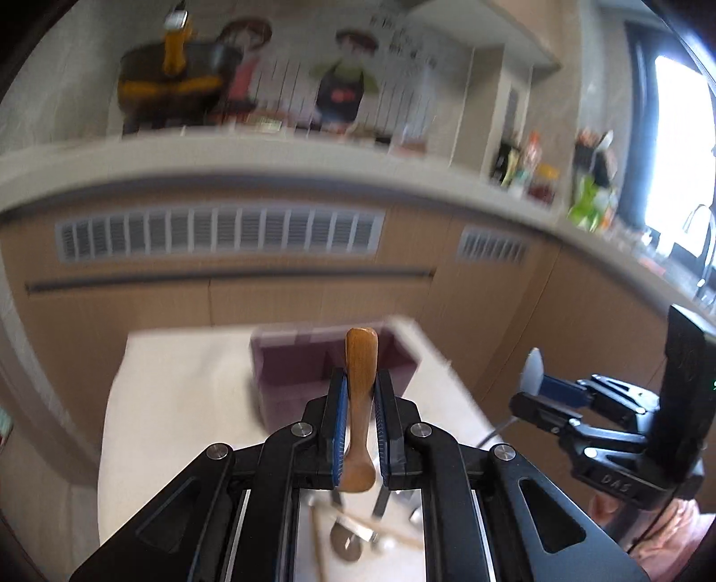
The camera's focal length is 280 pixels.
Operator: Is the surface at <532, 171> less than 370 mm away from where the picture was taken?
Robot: Nope
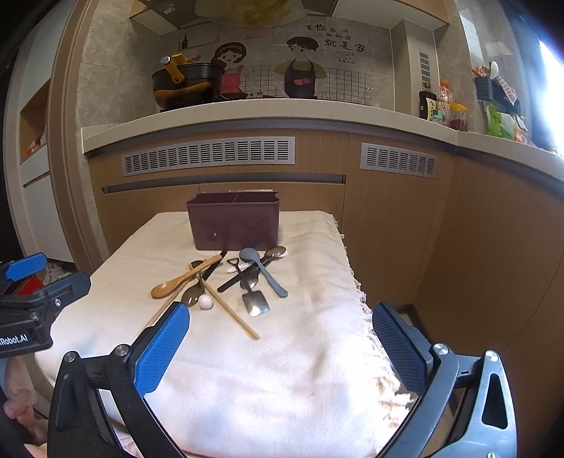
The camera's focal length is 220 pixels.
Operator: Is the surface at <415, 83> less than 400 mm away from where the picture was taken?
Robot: Nope
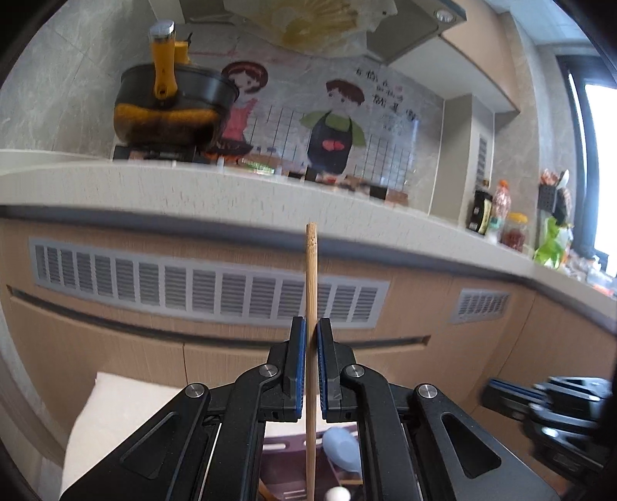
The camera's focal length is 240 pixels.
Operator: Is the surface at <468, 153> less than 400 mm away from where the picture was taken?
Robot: Nope
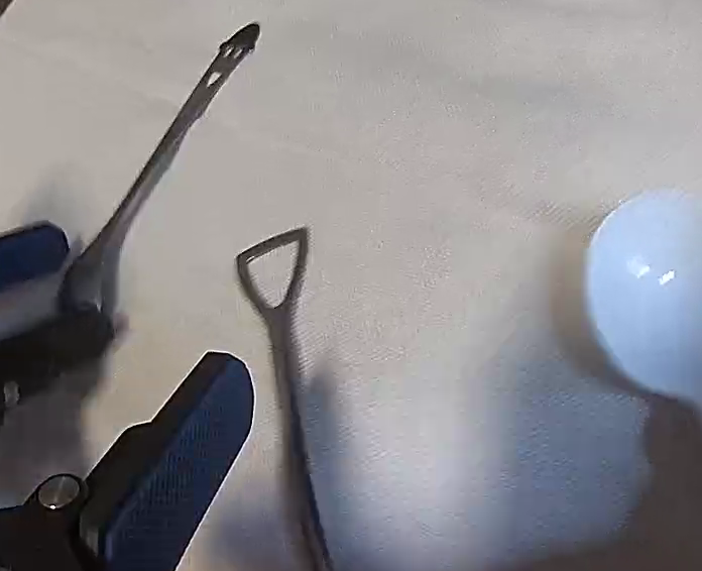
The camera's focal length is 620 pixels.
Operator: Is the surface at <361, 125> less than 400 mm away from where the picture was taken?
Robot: Yep
